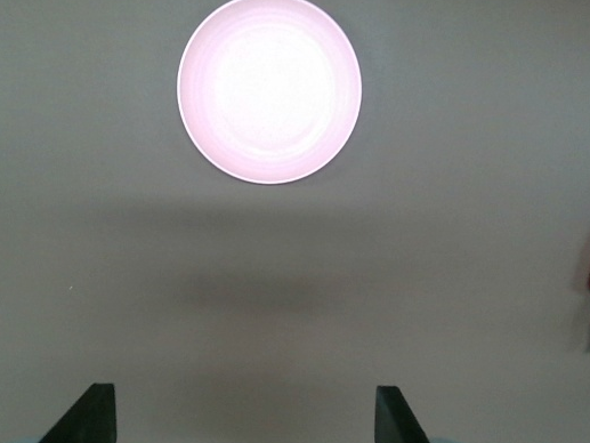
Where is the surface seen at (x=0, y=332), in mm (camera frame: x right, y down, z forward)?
(-364, 138, 525)

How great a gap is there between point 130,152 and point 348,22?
0.933ft

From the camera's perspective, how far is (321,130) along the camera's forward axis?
0.501m

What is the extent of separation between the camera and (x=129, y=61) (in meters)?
0.481

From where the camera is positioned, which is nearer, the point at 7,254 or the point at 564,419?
the point at 7,254

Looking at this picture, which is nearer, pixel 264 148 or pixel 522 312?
pixel 264 148

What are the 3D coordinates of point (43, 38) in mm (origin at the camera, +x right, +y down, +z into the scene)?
(-274, -200, 470)

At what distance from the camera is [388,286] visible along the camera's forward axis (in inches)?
21.59

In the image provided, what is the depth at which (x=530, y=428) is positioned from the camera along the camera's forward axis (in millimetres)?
597

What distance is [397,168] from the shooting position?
1.718 ft

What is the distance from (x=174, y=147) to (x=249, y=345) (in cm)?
25.7

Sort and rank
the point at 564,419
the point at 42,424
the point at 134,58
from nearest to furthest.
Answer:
the point at 134,58 → the point at 42,424 → the point at 564,419

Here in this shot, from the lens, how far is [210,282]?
0.532 metres

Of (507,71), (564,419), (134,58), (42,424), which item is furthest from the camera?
(564,419)

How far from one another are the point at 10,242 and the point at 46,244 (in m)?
0.042

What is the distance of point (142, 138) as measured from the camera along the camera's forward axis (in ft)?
1.629

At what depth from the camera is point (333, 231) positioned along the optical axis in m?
0.531

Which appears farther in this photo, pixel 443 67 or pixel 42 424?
pixel 42 424

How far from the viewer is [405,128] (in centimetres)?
51.6

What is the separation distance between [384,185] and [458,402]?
1.002 ft

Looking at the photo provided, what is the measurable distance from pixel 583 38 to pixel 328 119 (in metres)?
0.302

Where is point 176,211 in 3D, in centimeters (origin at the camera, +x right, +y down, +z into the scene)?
(-14.0, -1.1, 51.4)

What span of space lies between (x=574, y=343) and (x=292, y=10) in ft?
1.760
